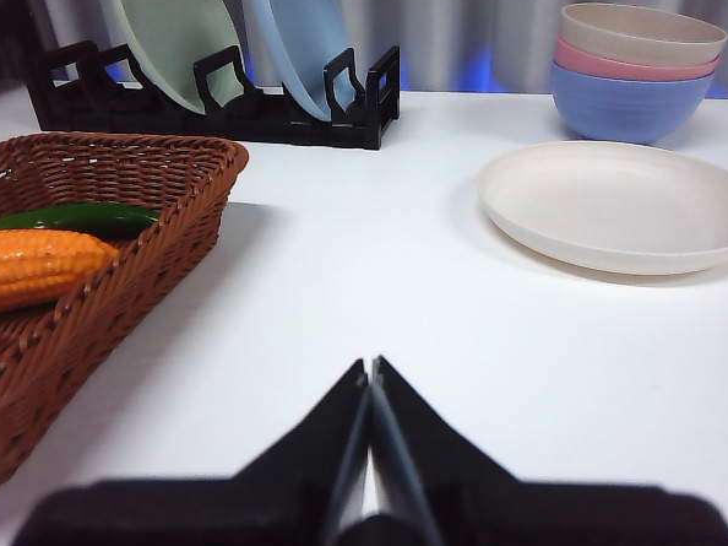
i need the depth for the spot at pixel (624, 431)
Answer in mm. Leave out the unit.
252
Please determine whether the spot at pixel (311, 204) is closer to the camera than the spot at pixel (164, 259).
no
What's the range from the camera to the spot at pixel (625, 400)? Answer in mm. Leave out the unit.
267
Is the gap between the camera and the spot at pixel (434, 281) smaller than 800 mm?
yes
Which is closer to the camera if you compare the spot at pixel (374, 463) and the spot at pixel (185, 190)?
spot at pixel (374, 463)
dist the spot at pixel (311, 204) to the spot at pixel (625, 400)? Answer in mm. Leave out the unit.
282
